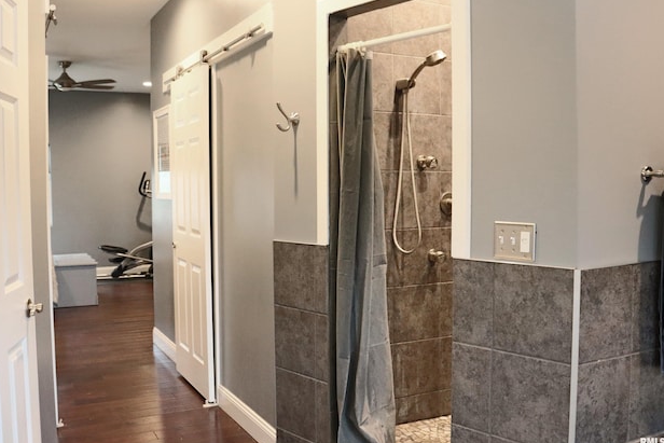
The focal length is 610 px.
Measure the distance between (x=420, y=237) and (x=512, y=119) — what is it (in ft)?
4.81

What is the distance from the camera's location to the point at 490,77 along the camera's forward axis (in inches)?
71.9

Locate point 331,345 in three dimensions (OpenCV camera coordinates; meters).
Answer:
(0.00, 0.53, 2.59)

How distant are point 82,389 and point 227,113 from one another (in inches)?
84.8

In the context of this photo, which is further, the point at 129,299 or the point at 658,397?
the point at 129,299

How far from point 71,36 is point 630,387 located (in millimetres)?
5718

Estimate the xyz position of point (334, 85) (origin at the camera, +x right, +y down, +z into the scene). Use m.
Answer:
(0.01, -0.57, 2.56)

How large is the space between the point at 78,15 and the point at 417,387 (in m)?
4.08

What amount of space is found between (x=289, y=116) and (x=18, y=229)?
1.19 m

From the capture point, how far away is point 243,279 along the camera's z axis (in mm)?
3460

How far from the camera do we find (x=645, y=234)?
5.90 feet

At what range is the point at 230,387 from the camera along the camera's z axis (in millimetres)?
3712

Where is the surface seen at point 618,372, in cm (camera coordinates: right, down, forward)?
(81, 43, 174)

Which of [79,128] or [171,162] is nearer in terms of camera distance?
[171,162]

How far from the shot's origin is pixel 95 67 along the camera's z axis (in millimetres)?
7421

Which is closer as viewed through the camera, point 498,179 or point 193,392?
point 498,179

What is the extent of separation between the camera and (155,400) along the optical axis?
397 centimetres

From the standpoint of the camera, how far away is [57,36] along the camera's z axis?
19.1ft

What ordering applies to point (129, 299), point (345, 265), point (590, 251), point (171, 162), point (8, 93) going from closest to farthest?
point (590, 251), point (8, 93), point (345, 265), point (171, 162), point (129, 299)

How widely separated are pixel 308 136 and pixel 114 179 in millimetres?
7467

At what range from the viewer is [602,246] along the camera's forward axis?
170 centimetres

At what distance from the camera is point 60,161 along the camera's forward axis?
9037 mm

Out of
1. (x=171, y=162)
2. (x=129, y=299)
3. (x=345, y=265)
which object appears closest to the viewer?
(x=345, y=265)
